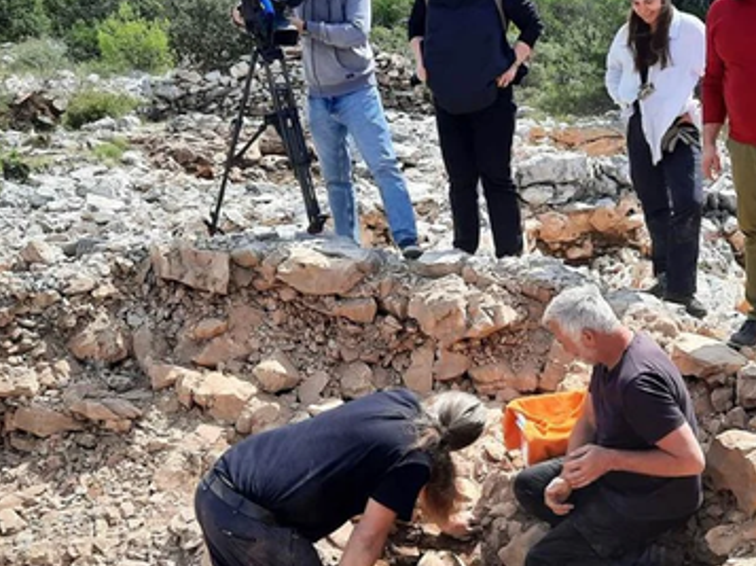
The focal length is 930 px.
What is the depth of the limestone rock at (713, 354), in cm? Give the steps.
Edges: (669, 348), (746, 363)
Real span ≈ 32.5 cm
Span in pixels = sqrt((746 - 669)^2 + (363 - 348)^2) = 78 px
Distance from the camera = focal length * real span / span in pixels = 930 * 32.5 / 78 = 387.5 cm
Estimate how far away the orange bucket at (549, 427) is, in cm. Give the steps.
Edges: (502, 416), (581, 416)
Real span ≈ 31.2 cm
Span in pixels = 581 - 502 = 79 px
Distance from the camera = focal length * real span / span in pixels = 930 * 31.2 / 79 = 367.3 cm
